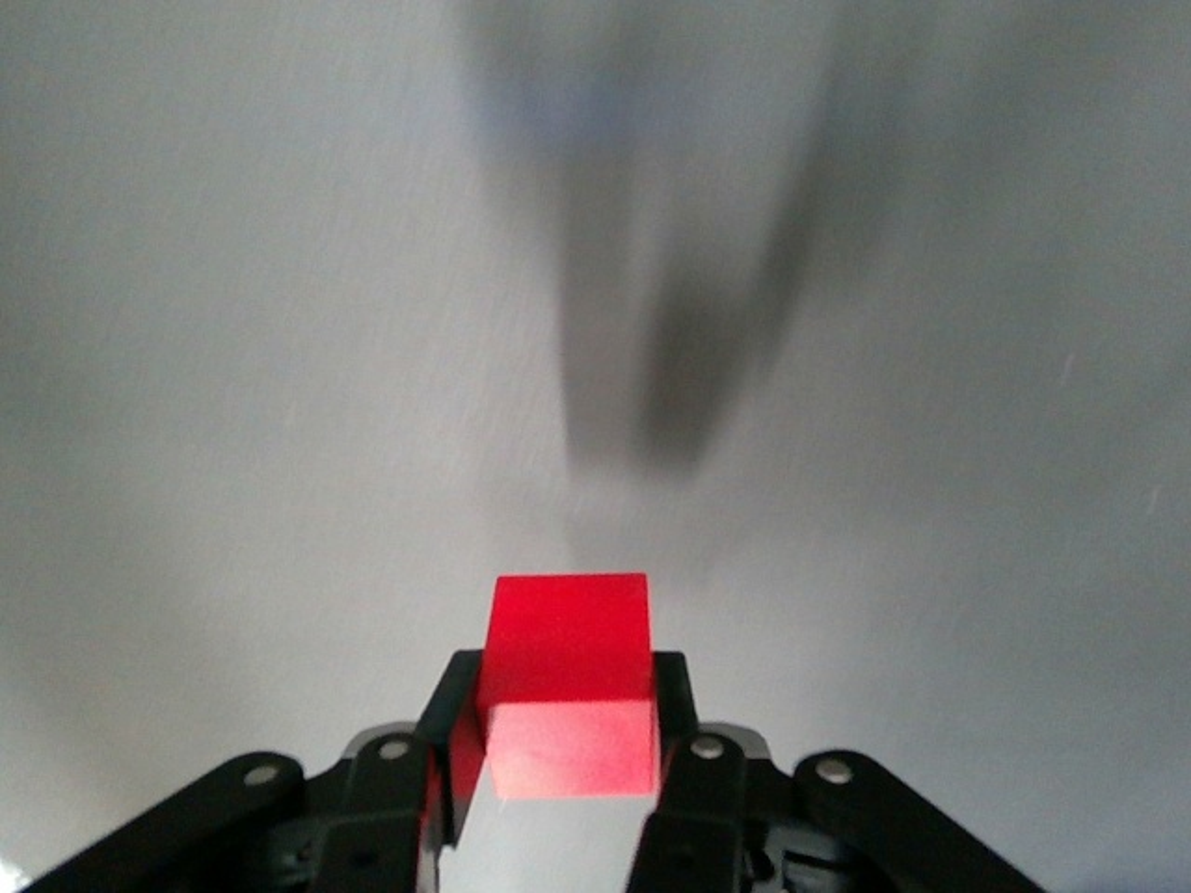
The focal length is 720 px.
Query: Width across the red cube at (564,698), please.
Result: around 3.3 centimeters
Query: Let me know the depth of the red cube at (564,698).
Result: around 13.7 centimeters
